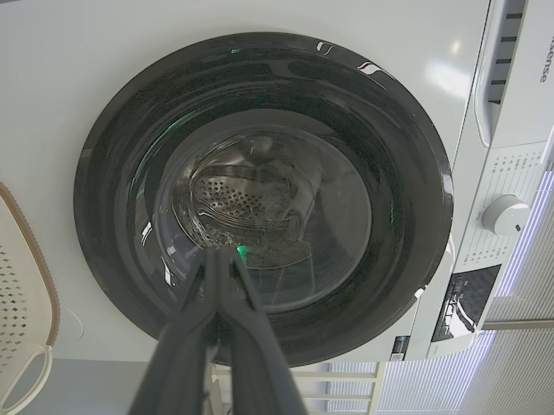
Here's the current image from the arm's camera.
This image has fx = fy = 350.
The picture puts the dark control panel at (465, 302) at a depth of 57.4 cm.
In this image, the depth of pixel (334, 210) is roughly 49.2 cm.
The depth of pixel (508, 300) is 187.8 cm.
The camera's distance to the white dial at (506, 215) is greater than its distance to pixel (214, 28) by 13.8 cm.
